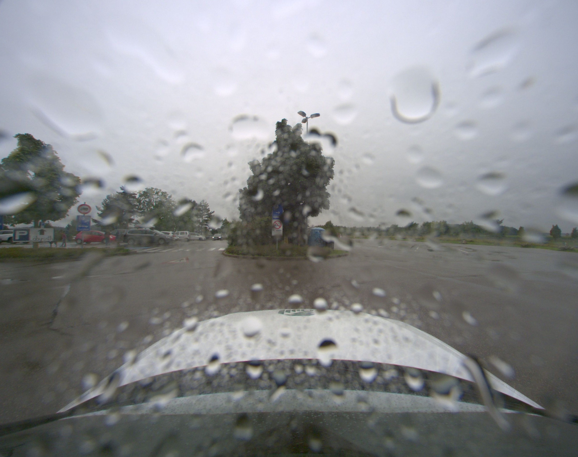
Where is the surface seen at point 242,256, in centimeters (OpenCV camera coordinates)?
(-266, 154, 1141)

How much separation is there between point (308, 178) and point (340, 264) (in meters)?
4.85

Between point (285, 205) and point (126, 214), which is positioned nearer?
point (285, 205)

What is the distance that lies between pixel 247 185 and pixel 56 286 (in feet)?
59.4

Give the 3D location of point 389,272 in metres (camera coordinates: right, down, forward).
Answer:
(3.41, 1.57, 7.67)

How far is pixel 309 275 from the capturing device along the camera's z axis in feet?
23.4

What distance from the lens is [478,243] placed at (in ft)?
116

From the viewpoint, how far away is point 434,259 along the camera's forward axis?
1177 centimetres

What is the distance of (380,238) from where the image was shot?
190ft

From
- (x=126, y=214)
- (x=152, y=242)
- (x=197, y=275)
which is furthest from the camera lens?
(x=126, y=214)

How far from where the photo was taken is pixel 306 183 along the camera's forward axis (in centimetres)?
1143

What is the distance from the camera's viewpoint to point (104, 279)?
6667 millimetres

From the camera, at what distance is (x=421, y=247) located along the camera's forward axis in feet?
73.5

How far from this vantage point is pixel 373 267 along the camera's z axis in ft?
28.2

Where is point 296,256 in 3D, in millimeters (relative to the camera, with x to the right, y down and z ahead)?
(156, 1494, 11251)

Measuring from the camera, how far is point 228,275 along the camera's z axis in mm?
7131

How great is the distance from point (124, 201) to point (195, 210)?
55.8 feet

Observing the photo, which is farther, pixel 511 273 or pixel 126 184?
pixel 126 184

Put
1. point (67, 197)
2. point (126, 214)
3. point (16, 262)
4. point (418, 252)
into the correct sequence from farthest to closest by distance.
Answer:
point (126, 214)
point (418, 252)
point (67, 197)
point (16, 262)

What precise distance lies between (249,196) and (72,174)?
13006 mm

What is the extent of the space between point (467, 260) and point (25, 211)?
2316 cm

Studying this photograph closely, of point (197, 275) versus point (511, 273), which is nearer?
point (197, 275)

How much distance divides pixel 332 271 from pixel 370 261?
320cm
